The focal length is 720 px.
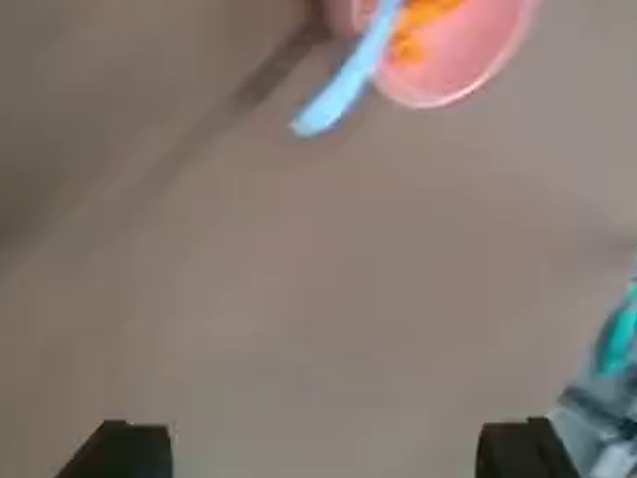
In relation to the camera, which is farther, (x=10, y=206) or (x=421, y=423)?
(x=421, y=423)

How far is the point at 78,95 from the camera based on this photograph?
0.30 metres

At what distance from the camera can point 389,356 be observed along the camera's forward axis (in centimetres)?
56.1

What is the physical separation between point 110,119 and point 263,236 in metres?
0.12

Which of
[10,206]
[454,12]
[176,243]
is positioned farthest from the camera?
[454,12]

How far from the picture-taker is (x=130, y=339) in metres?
0.38

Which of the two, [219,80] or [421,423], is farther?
[421,423]

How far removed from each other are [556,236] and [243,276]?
0.38m

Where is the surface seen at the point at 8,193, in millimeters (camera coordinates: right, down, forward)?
(-127, -19, 303)

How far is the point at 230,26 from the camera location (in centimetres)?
33.8

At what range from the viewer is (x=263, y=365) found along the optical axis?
1.511 ft

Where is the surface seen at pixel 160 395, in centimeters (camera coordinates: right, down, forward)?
(-8.7, 8.7, 41.1)

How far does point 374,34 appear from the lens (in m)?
0.33

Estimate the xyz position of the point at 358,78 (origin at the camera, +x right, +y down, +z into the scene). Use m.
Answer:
(0.018, -0.073, 0.322)

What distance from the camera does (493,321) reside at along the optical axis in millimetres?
658

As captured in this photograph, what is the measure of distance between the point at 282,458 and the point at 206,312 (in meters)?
0.16

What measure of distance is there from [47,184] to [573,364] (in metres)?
0.71

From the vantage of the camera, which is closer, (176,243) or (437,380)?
(176,243)

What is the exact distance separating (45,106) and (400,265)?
28.8cm

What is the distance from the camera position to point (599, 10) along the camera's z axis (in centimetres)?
55.7

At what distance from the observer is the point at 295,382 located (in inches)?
19.34

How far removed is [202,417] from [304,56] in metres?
0.22

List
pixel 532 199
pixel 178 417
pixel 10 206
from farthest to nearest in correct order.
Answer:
1. pixel 532 199
2. pixel 178 417
3. pixel 10 206
